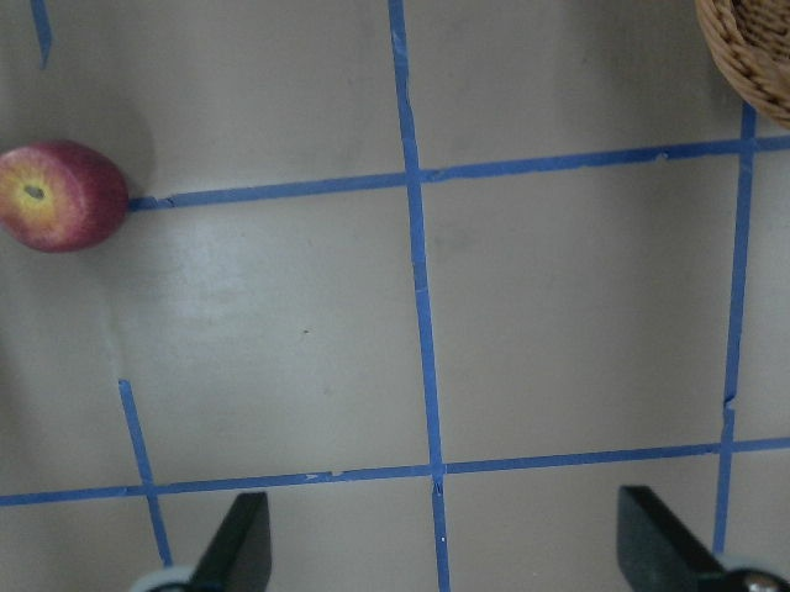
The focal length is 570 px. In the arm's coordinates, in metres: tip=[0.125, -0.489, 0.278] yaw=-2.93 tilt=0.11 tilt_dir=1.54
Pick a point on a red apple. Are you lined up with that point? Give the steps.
Red apple: pixel (64, 194)
Where the gripper would land: (422, 293)
Error right in the image ~ -0.225 m
Error up in the image ~ 0.083 m
Image right, in the arm's axes = (cos(yaw), sin(yaw)) = (cos(-2.93), sin(-2.93)) = (-0.978, -0.210)
Image up, in the arm's axes = (-sin(yaw), cos(yaw)) = (0.210, -0.978)
Move = error right * image right + error up * image up = -0.225 * (-0.978, -0.210) + 0.083 * (0.210, -0.978) = (0.237, -0.034) m
Goal = tip + move = (0.125, -0.489) + (0.237, -0.034) = (0.362, -0.523) m
Length of the move = sqrt(0.237**2 + (-0.034)**2) = 0.239 m
Lined up (within 0.02 m)? 0.239 >= 0.02, so no
